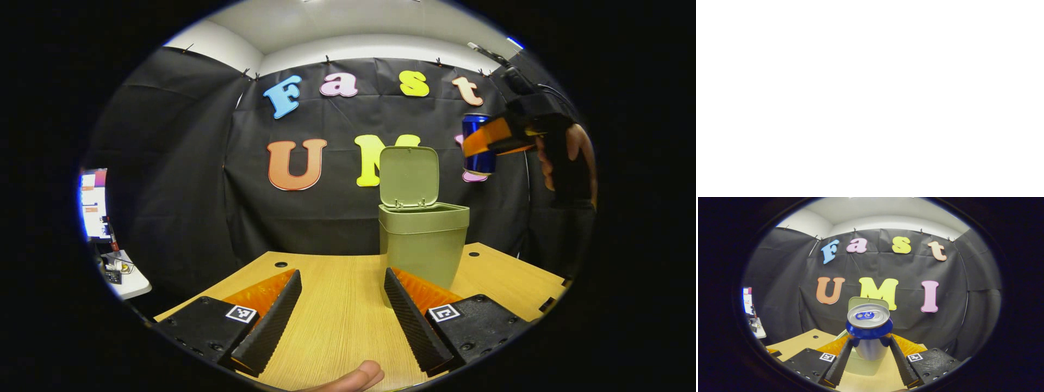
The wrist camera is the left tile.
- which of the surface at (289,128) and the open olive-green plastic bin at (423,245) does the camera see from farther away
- The surface at (289,128).
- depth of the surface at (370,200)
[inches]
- About 31.1in.
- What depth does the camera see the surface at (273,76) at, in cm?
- About 76.7cm.
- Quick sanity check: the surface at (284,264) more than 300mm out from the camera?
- Yep.
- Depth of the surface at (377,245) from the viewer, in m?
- About 0.779m.
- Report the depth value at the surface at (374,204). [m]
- About 0.786m.
